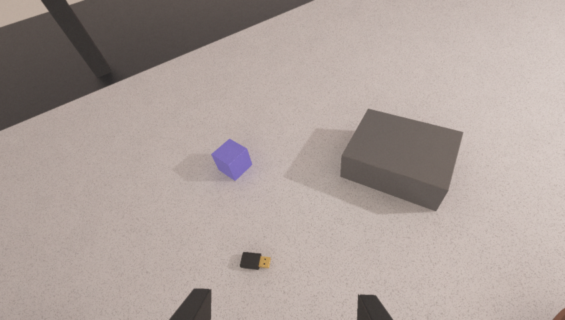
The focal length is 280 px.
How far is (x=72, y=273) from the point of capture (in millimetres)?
355

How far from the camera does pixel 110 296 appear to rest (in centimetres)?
33.0

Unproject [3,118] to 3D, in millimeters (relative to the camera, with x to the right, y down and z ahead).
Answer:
(-1937, -289, 1939)

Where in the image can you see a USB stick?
[254,261]

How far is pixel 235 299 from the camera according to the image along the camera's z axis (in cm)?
31.0

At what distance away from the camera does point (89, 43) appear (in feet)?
6.48

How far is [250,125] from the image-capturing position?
0.49 metres

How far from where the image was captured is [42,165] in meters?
0.49

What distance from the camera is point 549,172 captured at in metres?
0.36

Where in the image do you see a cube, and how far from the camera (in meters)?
[232,159], 0.395 meters

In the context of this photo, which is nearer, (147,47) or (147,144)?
(147,144)

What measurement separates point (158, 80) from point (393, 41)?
20.79 inches

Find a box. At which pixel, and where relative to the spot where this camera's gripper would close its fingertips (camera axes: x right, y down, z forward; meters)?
(402,157), offset (0.149, -0.075, 0.211)

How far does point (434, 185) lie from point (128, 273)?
0.38 meters

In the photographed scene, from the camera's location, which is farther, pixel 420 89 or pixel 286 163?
pixel 420 89

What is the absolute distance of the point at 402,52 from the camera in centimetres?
58.1

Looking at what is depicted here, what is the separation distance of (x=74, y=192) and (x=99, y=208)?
0.220ft

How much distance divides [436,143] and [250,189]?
25.7cm

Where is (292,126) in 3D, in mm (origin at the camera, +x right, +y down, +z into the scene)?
(17, -58, 479)

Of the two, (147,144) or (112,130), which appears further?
(112,130)
